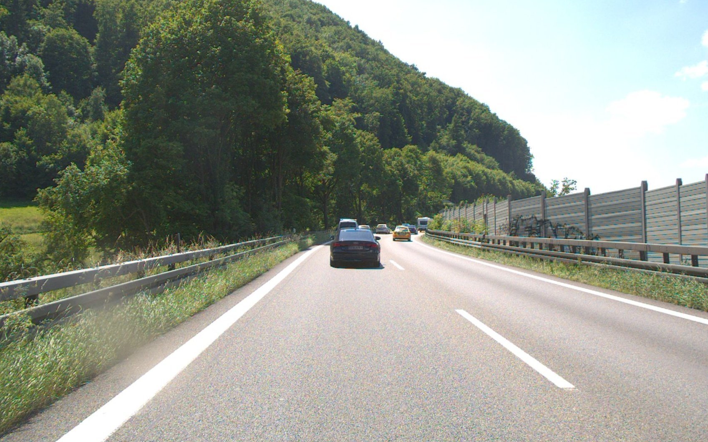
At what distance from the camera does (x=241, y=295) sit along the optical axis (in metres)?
14.3

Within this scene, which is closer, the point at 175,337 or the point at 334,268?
the point at 175,337

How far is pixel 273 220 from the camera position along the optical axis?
150 feet

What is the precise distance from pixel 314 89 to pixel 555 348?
60282 mm

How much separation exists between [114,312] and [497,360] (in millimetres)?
4570

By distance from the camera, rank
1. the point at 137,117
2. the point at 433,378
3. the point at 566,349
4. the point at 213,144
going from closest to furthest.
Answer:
1. the point at 433,378
2. the point at 566,349
3. the point at 137,117
4. the point at 213,144

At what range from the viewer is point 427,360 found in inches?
299

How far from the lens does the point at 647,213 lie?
2725 cm

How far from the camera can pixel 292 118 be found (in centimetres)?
5622

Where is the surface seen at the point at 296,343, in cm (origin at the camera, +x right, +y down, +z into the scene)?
(-74, 150, 864)

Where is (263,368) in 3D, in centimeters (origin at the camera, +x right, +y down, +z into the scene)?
(-95, 148, 708)

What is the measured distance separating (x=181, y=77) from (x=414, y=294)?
103 ft

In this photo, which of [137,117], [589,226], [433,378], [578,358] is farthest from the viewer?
[137,117]

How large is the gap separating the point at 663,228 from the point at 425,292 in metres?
14.6

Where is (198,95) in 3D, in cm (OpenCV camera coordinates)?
(-953, -739, 4149)

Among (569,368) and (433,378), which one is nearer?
(433,378)

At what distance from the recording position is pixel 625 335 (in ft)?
31.1

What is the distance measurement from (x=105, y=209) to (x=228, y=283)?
2738 centimetres

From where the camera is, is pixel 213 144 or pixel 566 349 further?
pixel 213 144

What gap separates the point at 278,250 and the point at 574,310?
642 inches

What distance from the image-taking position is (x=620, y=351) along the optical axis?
27.2 feet

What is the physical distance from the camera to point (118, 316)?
7.88 m

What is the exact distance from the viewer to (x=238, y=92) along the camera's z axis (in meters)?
42.6
